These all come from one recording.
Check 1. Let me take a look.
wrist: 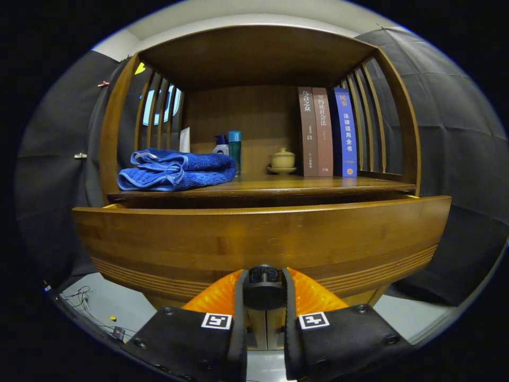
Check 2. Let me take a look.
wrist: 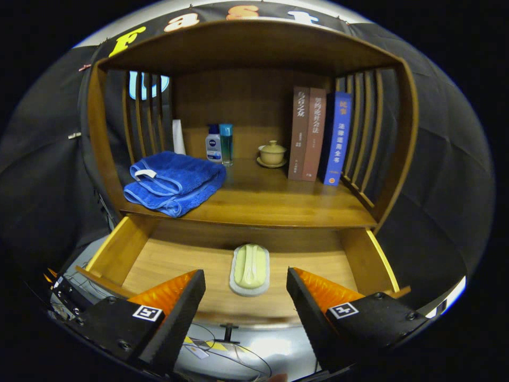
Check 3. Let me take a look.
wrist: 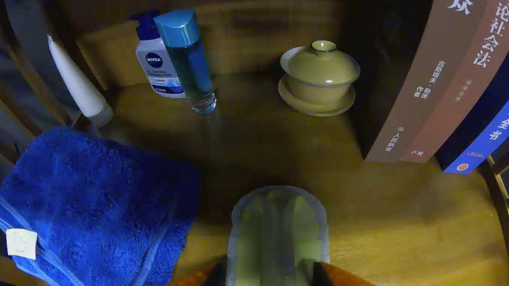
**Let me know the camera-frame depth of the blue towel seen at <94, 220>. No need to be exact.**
14 centimeters

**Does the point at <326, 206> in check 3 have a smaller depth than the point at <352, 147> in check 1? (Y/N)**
Y

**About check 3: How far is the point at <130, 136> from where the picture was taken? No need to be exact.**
27 centimeters

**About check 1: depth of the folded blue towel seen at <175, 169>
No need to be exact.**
23 centimeters

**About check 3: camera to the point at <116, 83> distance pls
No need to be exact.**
33 centimeters

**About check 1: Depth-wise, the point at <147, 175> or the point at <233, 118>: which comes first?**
the point at <147, 175>

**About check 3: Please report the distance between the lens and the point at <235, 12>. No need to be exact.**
24 centimeters

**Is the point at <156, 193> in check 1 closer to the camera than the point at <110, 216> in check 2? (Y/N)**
Y

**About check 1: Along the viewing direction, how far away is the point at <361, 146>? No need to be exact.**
38 centimeters

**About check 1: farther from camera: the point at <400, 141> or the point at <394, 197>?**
the point at <400, 141>

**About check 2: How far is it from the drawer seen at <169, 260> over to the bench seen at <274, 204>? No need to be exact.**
26 centimeters

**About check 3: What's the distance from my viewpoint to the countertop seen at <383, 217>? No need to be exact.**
18 centimeters

